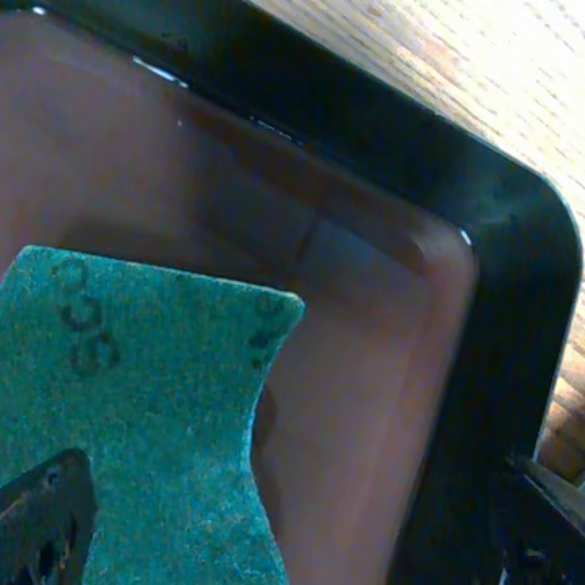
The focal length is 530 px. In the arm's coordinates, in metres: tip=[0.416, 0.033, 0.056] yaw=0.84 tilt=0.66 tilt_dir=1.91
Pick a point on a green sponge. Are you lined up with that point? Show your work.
Green sponge: at (143, 405)
Where the gripper would land, going straight down: (234, 444)
Error right in the picture ≈ -0.023 m
Error up in the picture ≈ 0.010 m
Picture right, in the arm's axes = (cos(yaw), sin(yaw)) = (cos(0.84), sin(0.84)) = (0.667, 0.745)
Picture up, in the arm's axes = (-sin(yaw), cos(yaw)) = (-0.745, 0.667)
Move = error right × picture right + error up × picture up = -0.023 × (0.667, 0.745) + 0.010 × (-0.745, 0.667) = (-0.023, -0.010) m
Target = tip + move = (0.416, 0.033) + (-0.023, -0.010) = (0.393, 0.023) m
Distance to move = √((-0.023)² + (-0.010)²) = 0.025 m
Lined up (within 0.02 m)? 0.025 ≥ 0.02, so no
